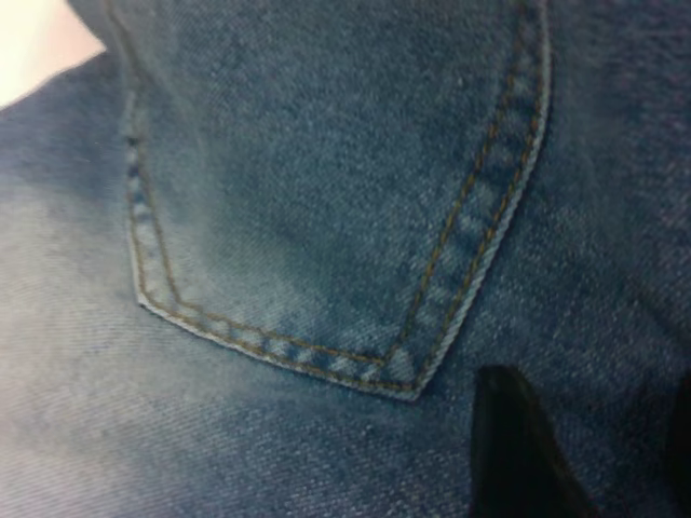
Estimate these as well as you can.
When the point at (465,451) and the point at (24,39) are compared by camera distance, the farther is the point at (24,39).
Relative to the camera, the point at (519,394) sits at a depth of 110mm.
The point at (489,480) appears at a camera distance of 86mm.
